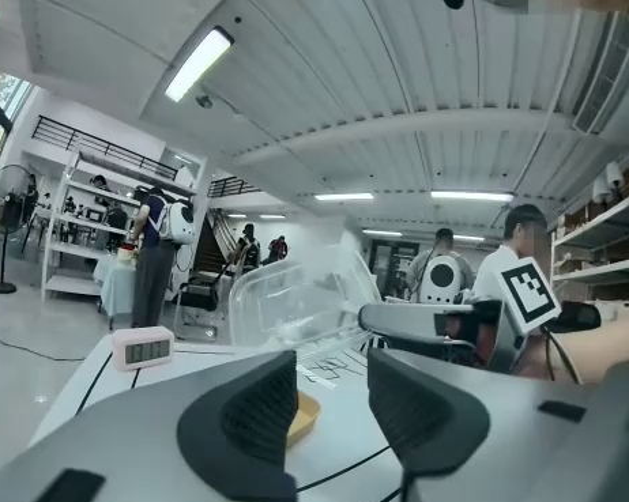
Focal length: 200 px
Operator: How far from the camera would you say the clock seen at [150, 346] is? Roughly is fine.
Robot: around 39 centimeters
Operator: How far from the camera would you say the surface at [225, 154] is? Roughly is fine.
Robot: around 388 centimeters
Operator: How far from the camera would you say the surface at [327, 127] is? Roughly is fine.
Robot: around 262 centimeters
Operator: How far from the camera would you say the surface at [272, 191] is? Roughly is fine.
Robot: around 481 centimeters
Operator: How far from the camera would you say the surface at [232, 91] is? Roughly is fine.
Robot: around 217 centimeters
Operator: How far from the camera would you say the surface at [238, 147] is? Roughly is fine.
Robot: around 359 centimeters
